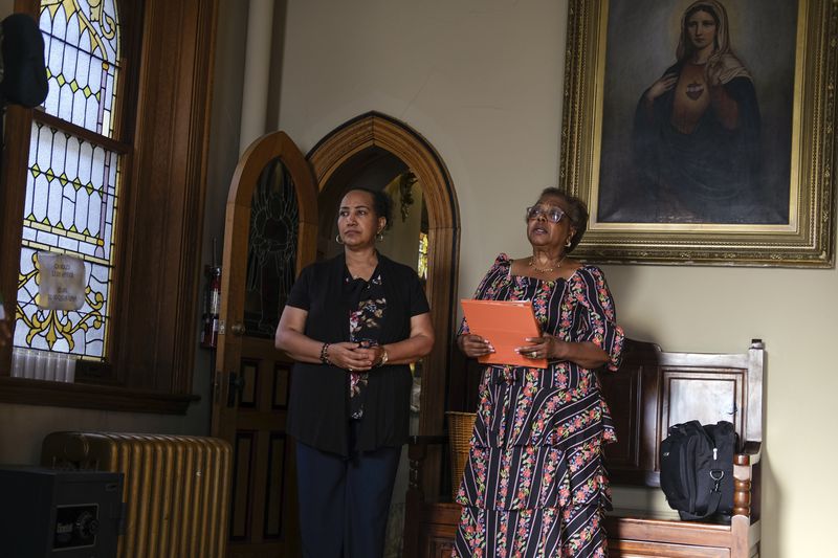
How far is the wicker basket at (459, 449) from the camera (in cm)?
490.6
